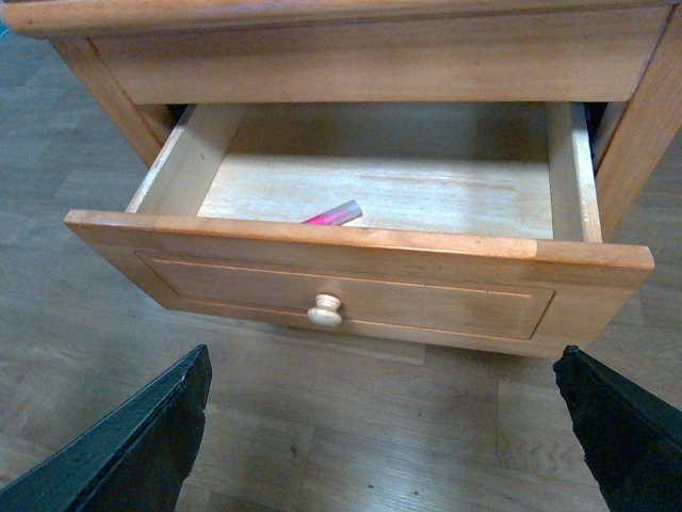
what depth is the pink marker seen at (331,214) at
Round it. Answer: around 0.38 m
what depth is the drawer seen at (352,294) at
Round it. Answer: around 0.30 m
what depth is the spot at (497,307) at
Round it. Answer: around 0.27 m
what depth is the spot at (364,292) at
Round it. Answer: around 0.29 m
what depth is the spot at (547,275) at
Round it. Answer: around 0.23 m
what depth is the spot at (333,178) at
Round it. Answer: around 0.42 m
